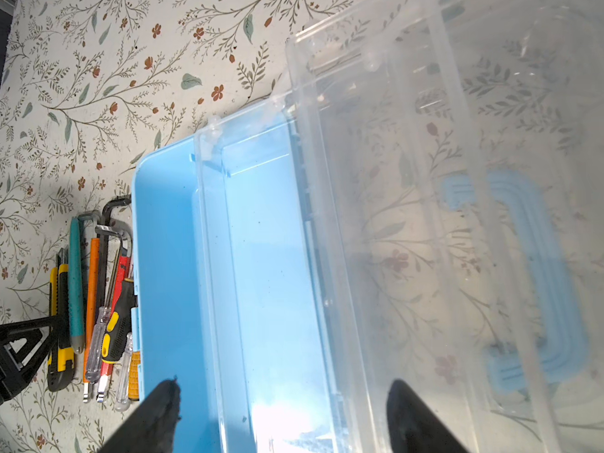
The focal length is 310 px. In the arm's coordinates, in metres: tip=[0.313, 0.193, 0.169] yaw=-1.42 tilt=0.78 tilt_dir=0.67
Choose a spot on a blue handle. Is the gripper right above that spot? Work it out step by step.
Blue handle: pixel (556, 293)
Going straight down, the gripper lands at: (370, 330)
Gap right in the picture ~ 0.115 m
Gap up in the picture ~ 0.027 m
Picture right, in the arm's axes = (cos(yaw), sin(yaw)) = (cos(-1.42), sin(-1.42)) = (0.150, -0.989)
Picture up, in the arm's axes = (-sin(yaw), cos(yaw)) = (0.989, 0.150)
Move = gap right * picture right + gap up * picture up = 0.115 * (0.150, -0.989) + 0.027 * (0.989, 0.150) = (0.044, -0.110) m
Target = tip + move = (0.313, 0.193) + (0.044, -0.110) = (0.357, 0.083) m
Distance to move = sqrt(0.044**2 + (-0.110)**2) = 0.118 m
Lined up (within 0.02 m)? 0.118 >= 0.02, so no
